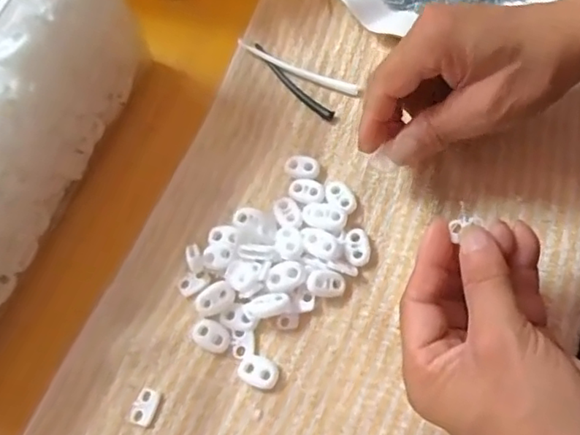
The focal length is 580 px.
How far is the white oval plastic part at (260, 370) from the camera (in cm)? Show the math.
Edges: (239, 362), (277, 381)
Actual size ≈ 2.3 cm
Size in pixels = sqrt((277 - 239)^2 + (381 - 362)^2) = 42 px
Distance from the camera = focal length * actual size / size in pixels = 580 * 2.3 / 42 = 31.8 cm
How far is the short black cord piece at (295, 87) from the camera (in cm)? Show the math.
Edges: (255, 47), (334, 119)
Actual size ≈ 7.3 cm
Size in pixels = sqrt((334 - 255)^2 + (119 - 47)^2) = 107 px
Distance from the camera = focal length * actual size / size in pixels = 580 * 7.3 / 107 = 39.6 cm
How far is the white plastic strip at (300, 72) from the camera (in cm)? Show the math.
Edges: (240, 46), (361, 93)
Actual size ≈ 8.9 cm
Size in pixels = sqrt((361 - 240)^2 + (93 - 46)^2) = 130 px
Distance from the camera = focal length * actual size / size in pixels = 580 * 8.9 / 130 = 39.7 cm
